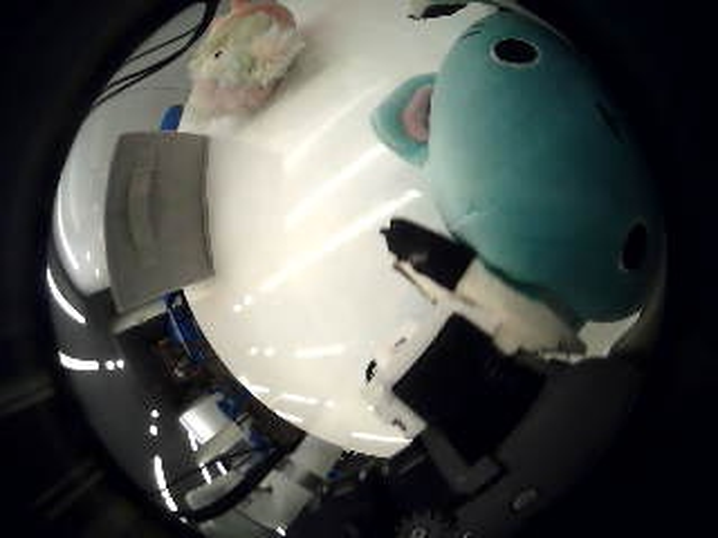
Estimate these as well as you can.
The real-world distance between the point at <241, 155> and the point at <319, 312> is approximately 17.1 centimeters.
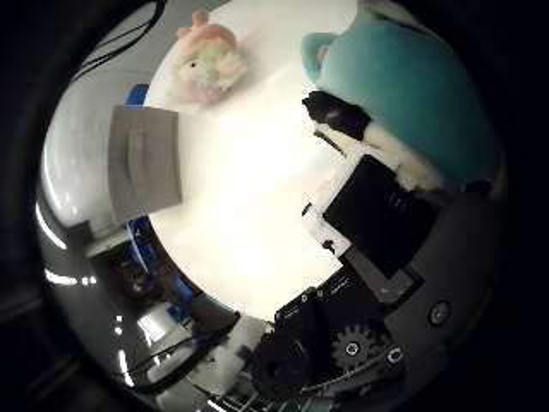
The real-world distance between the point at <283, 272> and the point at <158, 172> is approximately 30.2 centimeters.
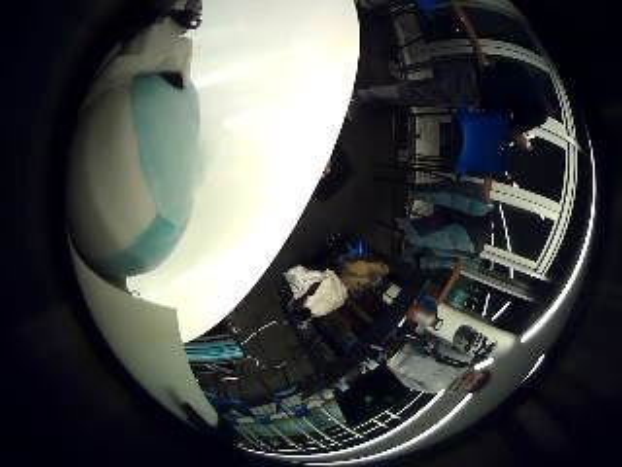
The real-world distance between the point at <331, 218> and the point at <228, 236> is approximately 109.7 centimeters.
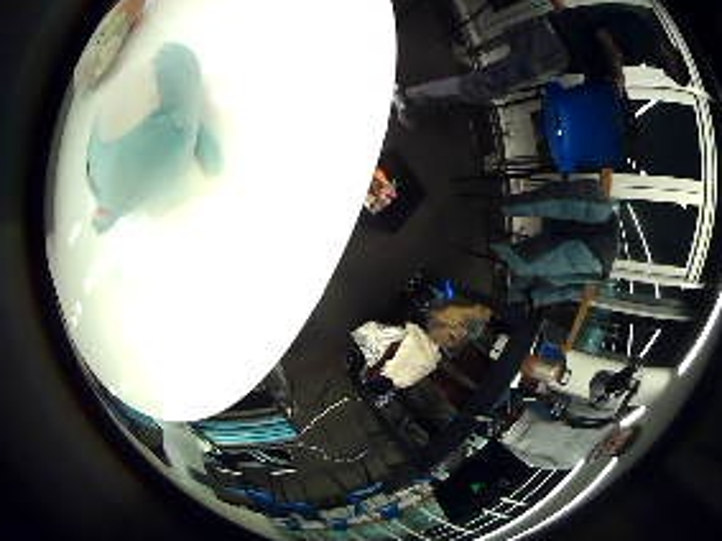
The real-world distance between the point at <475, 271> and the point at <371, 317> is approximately 113.4 centimeters.
